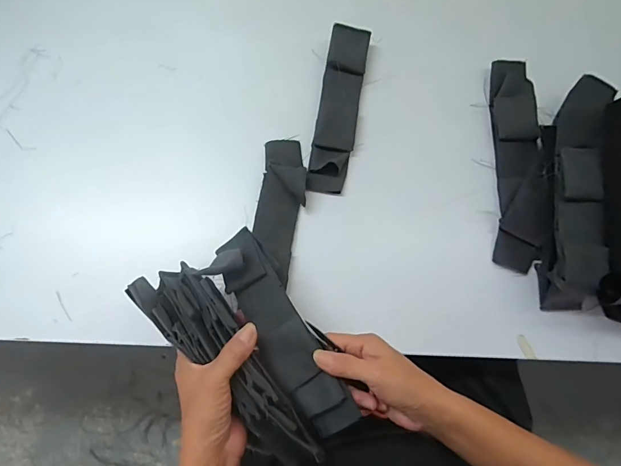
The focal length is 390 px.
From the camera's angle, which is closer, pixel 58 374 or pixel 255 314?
pixel 255 314

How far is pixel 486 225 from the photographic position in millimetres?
458

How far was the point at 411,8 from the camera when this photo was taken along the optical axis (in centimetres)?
51.7

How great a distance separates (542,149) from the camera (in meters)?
0.45

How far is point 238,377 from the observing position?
0.31 metres

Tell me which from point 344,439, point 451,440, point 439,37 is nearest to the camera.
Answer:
point 451,440

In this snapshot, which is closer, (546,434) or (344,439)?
(344,439)

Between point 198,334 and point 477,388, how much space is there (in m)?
0.37

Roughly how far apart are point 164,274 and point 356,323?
21.1cm

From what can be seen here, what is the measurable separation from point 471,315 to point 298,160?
0.845 ft

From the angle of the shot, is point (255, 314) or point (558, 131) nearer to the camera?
point (255, 314)

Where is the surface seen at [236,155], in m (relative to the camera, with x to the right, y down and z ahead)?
(-0.095, -0.096, 0.497)

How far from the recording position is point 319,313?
16.90 inches

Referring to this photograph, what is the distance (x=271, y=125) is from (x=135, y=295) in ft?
0.91

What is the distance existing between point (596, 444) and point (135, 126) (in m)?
1.40

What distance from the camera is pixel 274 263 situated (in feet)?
1.27

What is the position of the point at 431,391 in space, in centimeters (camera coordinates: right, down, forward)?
(9.7, 12.9, 31.9)

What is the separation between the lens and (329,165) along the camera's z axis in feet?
1.46

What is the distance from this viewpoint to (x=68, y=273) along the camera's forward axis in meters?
0.42

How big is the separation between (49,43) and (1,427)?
115.9 centimetres

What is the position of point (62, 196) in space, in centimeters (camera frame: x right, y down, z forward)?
(-29.1, -4.2, 44.5)

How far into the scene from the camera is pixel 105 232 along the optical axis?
44.9 centimetres

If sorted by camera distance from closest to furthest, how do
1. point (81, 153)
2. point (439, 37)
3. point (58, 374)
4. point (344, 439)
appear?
point (344, 439), point (81, 153), point (439, 37), point (58, 374)
